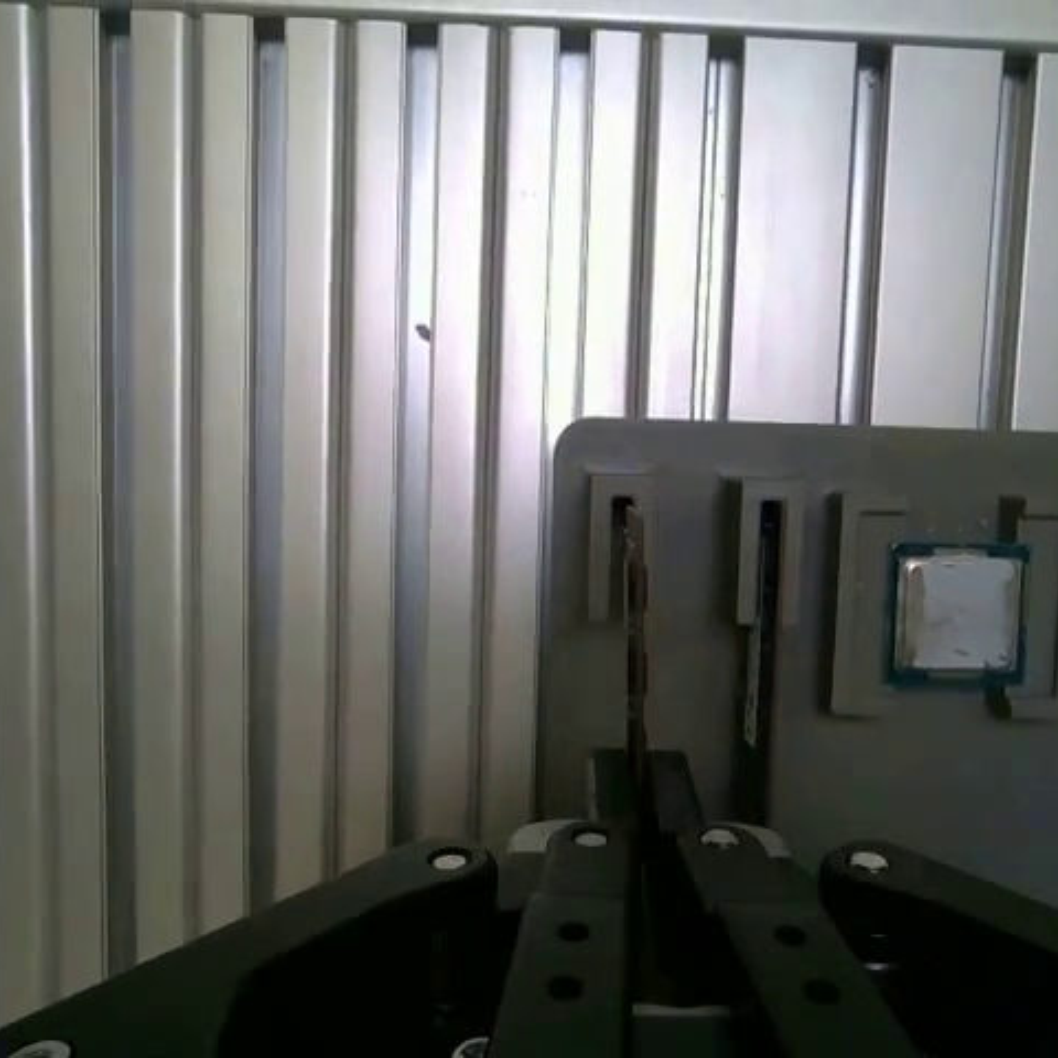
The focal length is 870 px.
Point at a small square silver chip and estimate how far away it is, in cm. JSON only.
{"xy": [957, 616], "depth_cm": 22.0}
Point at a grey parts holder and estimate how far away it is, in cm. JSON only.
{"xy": [922, 816], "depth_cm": 23.8}
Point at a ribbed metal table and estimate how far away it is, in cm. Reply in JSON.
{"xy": [197, 554], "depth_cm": 23.5}
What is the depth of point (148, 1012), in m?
0.076
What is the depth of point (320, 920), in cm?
9.2
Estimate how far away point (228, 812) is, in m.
0.242
